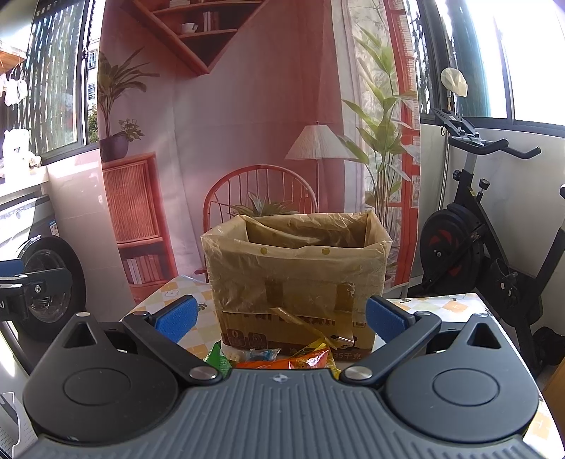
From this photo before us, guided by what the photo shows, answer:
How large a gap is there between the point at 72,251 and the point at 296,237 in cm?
109.5

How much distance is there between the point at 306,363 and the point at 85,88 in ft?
5.168

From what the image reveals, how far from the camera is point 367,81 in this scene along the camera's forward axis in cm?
83.8

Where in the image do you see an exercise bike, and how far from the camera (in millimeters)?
(487, 247), 912 millimeters

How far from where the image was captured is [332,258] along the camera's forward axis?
14.26 inches

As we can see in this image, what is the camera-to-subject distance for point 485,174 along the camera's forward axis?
109.6 cm

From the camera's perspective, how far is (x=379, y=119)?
89.6cm

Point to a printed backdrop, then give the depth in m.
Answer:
(247, 141), 0.815 m

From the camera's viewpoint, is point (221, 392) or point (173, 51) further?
point (173, 51)

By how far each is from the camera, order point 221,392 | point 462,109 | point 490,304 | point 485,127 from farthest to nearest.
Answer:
point 462,109
point 485,127
point 490,304
point 221,392

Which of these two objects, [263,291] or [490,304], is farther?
[490,304]

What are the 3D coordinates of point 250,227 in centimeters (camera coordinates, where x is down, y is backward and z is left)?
(-1.5, -60.3, 7.0)

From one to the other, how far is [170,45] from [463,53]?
5.642 ft

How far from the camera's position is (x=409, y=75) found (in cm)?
85.7

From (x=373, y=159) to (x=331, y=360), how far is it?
2.665ft

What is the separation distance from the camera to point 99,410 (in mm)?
36

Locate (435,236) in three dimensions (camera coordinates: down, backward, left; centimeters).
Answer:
(1.6, -124.4, -83.5)

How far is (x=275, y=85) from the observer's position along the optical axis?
0.774 m

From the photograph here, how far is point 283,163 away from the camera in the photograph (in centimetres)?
86.6
